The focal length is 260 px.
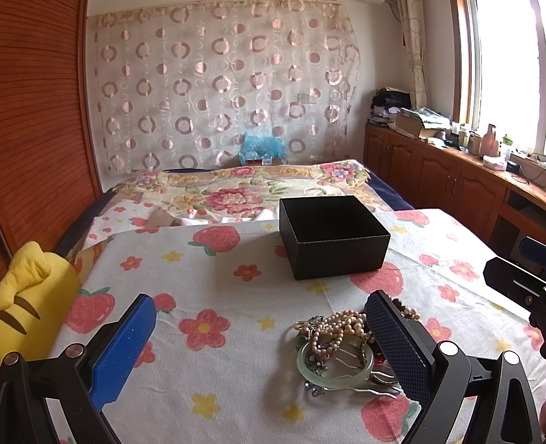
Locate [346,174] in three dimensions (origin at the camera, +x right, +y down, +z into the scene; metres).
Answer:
(0.431, -0.273, 1.463)

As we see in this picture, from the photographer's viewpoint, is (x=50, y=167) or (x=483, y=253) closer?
(x=483, y=253)

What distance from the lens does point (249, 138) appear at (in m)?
2.130

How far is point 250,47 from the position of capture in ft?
5.765

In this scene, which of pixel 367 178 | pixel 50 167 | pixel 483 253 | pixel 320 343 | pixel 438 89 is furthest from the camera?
pixel 438 89

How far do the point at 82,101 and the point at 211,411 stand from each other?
4.452 ft

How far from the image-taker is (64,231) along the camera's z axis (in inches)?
32.28

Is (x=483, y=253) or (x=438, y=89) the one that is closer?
(x=483, y=253)

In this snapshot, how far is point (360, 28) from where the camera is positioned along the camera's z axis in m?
1.782

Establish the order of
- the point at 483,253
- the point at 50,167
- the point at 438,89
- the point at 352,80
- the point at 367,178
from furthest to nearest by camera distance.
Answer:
1. the point at 352,80
2. the point at 438,89
3. the point at 367,178
4. the point at 50,167
5. the point at 483,253

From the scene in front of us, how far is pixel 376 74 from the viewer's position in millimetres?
2011

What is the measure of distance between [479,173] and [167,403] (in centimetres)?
159.8

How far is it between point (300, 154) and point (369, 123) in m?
0.726

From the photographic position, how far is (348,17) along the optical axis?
1.708 meters

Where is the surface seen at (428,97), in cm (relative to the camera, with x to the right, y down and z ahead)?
(136.6, -107.5, 178.7)

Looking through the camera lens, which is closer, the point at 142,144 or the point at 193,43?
the point at 193,43

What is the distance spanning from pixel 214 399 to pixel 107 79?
234.8 cm

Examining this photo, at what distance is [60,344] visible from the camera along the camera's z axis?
201mm

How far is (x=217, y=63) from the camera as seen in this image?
1.776 metres

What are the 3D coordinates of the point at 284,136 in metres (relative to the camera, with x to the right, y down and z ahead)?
(0.106, -0.735, 2.173)

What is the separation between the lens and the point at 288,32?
1733mm

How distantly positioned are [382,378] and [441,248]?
28.2 centimetres

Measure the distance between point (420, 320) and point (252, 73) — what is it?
2114 millimetres
